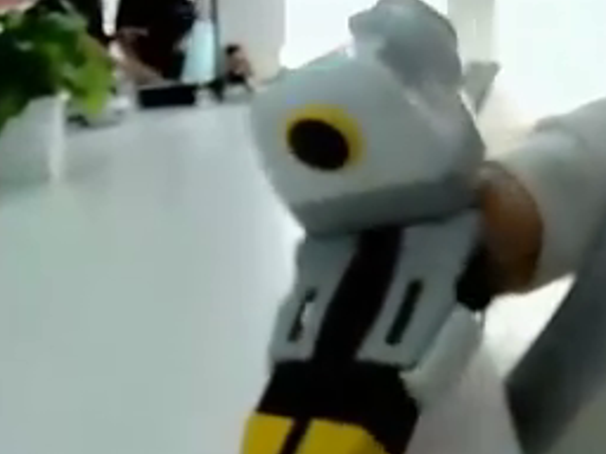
How far away does the spot at (256, 299) sit from the point where this was shot? (in centimeters)
roughly 31 centimeters
How far away does the spot at (308, 1) sit from the point where this was shot? (in centimeters)
roughly 501 centimeters
How far away does the spot at (510, 8) sit from the point where this was shot? (in centimeters)
roughly 473 centimeters
How far away does the spot at (197, 334) sit from the point where this was shot? (in centimeters)
roughly 27 centimeters
How far away does the spot at (517, 69) sit from the point where this was shot? (in centimeters)
roughly 490 centimeters
